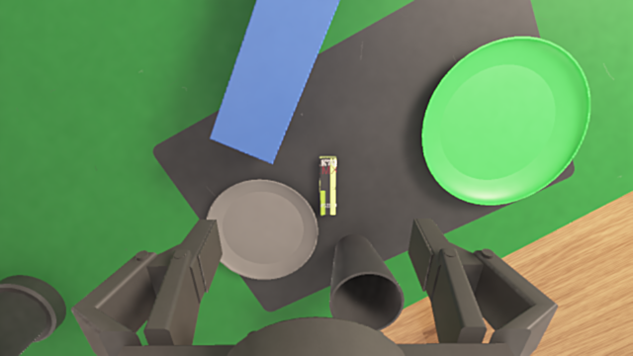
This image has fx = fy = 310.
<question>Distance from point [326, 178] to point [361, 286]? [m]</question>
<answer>0.132m</answer>
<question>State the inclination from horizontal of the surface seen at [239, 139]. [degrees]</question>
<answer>0 degrees</answer>
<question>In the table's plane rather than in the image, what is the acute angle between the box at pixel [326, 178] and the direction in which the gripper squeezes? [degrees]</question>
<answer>89 degrees</answer>
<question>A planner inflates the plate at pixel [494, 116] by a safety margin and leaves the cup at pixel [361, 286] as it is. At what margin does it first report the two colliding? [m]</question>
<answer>0.103m</answer>
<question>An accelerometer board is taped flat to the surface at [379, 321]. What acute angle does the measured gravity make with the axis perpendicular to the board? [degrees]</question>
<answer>83 degrees</answer>
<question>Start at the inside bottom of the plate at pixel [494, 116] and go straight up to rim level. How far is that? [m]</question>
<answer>0.015m</answer>
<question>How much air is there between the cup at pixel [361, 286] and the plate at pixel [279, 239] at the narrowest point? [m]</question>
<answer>0.024m</answer>
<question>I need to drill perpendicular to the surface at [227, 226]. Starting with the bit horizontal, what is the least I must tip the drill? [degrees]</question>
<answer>90 degrees</answer>
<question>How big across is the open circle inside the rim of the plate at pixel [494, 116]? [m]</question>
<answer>0.171m</answer>
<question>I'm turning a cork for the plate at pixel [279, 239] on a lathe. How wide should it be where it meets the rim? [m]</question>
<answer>0.128m</answer>
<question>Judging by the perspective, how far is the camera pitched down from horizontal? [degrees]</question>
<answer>72 degrees</answer>
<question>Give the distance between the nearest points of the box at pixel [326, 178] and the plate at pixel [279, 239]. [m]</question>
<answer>0.006m</answer>
